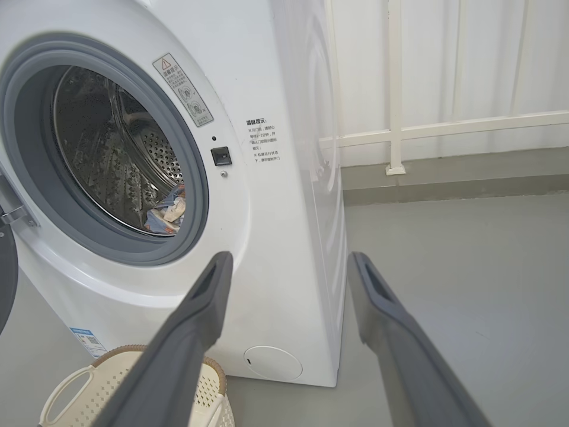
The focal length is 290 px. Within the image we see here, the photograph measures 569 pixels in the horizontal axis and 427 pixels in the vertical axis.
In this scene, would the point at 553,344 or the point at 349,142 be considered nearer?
the point at 553,344

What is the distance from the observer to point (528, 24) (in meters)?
0.81

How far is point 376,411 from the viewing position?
470mm

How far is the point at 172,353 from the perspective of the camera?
0.06 m

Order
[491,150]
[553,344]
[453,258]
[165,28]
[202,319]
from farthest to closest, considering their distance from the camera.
[491,150] > [453,258] > [553,344] > [165,28] > [202,319]

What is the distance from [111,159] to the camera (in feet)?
2.13

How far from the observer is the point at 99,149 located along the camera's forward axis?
0.62 meters

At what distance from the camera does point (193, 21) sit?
0.841 feet

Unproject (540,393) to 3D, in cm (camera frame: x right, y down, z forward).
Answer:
(40.2, 28.3, 44.7)

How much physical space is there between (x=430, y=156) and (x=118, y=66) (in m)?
1.09

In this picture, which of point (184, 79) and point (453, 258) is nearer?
point (184, 79)

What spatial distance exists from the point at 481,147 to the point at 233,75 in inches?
43.49

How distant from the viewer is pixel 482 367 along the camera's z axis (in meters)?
0.50

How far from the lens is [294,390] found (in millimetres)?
526

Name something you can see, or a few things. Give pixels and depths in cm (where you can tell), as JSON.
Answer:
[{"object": "white railing", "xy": [393, 89], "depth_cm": 94.5}, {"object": "basket", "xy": [109, 380]}]

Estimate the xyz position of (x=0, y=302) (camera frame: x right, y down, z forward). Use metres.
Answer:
(-0.444, 0.139, 0.433)

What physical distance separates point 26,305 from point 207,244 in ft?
2.98

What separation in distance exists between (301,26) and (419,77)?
77.6 centimetres
